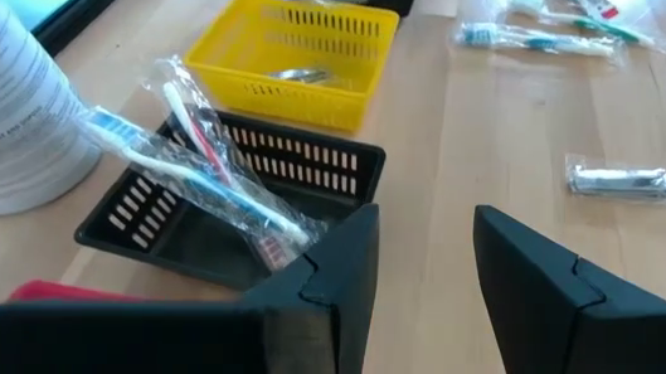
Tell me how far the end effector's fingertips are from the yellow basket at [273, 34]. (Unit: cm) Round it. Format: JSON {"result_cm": 34}
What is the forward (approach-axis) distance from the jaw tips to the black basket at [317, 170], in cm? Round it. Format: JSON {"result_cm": 18}
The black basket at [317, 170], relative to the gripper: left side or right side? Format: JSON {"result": "left"}
